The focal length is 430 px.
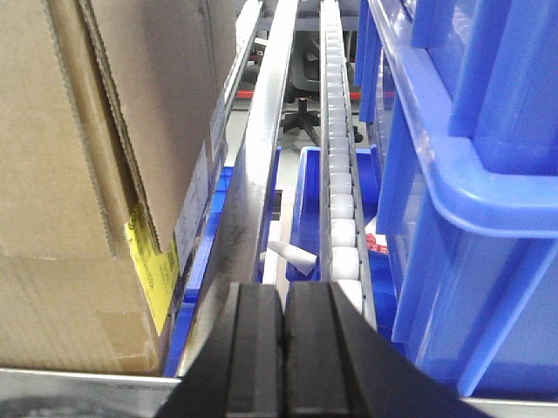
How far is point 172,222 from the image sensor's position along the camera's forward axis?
0.834 ft

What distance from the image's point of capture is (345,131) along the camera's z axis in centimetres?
55.1

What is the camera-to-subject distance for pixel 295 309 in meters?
0.098

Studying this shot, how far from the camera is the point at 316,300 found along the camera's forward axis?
0.328 ft

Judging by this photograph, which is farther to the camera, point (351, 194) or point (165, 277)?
point (351, 194)

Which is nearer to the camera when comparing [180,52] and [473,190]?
[473,190]

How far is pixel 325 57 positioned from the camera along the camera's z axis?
760 millimetres

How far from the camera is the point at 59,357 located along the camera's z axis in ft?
0.856

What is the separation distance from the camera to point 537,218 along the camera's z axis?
0.510 ft

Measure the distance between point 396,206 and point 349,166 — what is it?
5.99 inches

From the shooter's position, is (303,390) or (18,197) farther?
(18,197)

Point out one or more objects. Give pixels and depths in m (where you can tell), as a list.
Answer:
- tall blue plastic bin (472, 174): 0.166 m
- white paper scrap (290, 253)
- black office chair (301, 80)
- open blue bin (307, 196)

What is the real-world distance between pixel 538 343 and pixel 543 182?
0.109 metres

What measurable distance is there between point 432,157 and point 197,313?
19.6 cm

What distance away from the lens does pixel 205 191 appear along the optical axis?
0.373 m

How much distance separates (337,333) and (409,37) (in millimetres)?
238

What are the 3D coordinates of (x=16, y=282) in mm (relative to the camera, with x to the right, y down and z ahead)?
(-134, 45, 223)

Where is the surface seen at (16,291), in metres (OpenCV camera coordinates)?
(-0.136, 0.051, 0.227)
